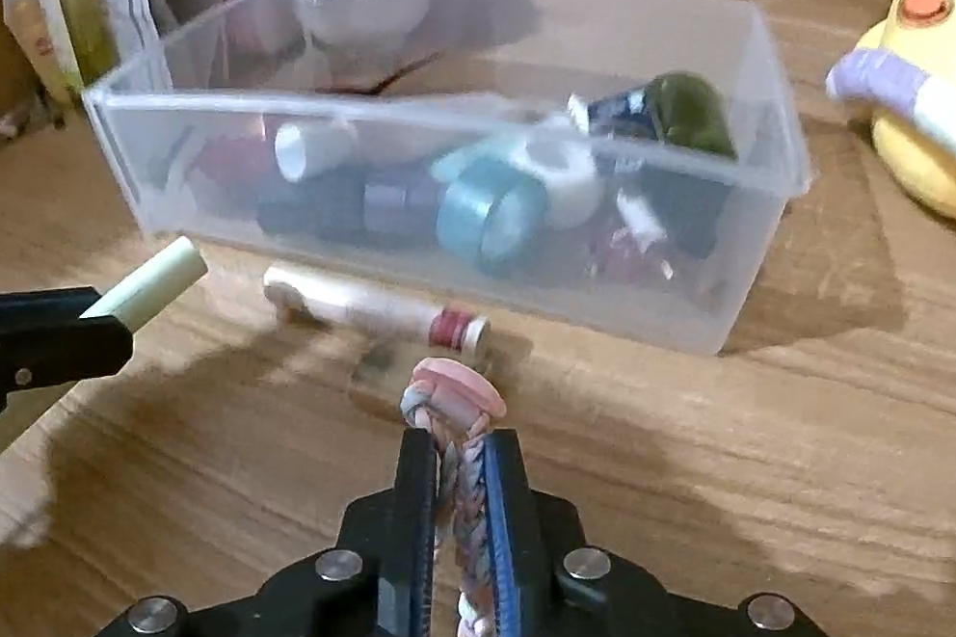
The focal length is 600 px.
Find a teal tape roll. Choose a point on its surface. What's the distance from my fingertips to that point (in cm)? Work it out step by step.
Where the fingertips would meet: pixel (455, 467), depth ≈ 12.9 cm
Teal tape roll: pixel (491, 217), depth ≈ 18.1 cm
Forward = object depth - fingertip depth = 18.1 - 12.9 = 5.2 cm
Right of the fingertips ≈ 1.1 cm
Down from the fingertips ≈ -6.3 cm
Total distance = sqrt(forward^2 + right^2 + down^2) = sqrt(5.2^2 + 1.1^2 + (-6.3)^2) = 8.2 cm
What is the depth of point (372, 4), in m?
0.30
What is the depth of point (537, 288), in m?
0.20
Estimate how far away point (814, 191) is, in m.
0.25
